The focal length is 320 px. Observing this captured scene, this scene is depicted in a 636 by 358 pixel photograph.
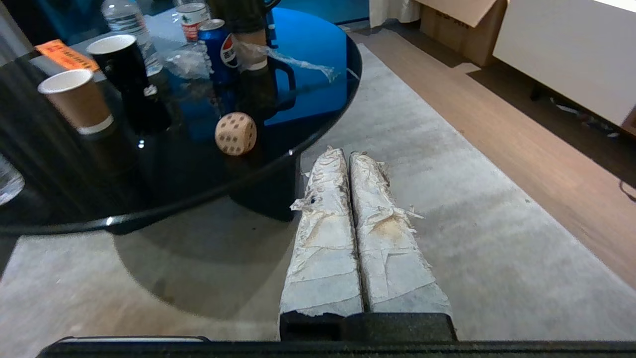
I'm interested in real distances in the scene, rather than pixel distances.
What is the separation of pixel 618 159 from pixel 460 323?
857 mm

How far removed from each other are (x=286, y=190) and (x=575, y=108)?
1247mm

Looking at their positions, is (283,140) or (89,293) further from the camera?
(89,293)

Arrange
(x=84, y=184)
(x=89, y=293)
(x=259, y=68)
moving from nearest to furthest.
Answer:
(x=84, y=184) → (x=259, y=68) → (x=89, y=293)

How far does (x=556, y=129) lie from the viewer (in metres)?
1.206

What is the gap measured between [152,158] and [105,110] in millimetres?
175

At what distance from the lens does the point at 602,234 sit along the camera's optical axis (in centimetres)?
84.5

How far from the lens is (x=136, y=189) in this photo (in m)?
0.482

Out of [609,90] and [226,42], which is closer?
[226,42]

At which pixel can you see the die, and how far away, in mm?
[236, 134], 496 mm

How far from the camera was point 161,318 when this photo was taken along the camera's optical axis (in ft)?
2.513

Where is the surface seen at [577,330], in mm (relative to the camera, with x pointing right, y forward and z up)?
(557, 681, -317)

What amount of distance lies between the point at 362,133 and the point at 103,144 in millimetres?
853

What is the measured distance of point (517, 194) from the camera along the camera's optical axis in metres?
0.964

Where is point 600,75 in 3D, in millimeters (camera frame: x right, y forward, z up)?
(925, 1034, 349)

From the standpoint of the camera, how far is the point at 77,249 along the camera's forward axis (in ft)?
3.104

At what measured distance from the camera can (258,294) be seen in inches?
31.18

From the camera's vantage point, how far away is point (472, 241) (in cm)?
85.0
